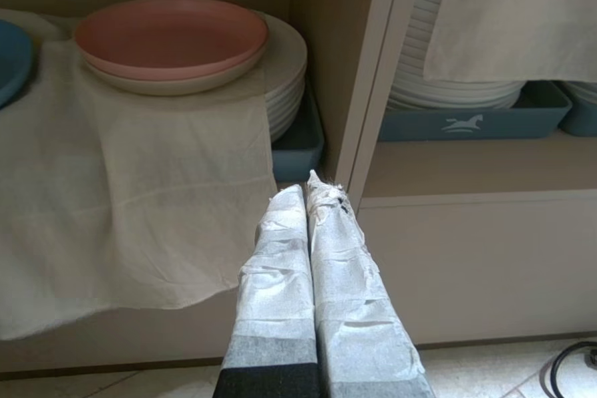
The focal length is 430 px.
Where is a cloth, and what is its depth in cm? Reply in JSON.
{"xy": [47, 216], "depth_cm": 39.3}
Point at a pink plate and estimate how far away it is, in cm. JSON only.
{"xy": [159, 38], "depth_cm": 45.9}
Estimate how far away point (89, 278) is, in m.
0.433
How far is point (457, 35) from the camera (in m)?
0.397
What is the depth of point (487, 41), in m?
0.402
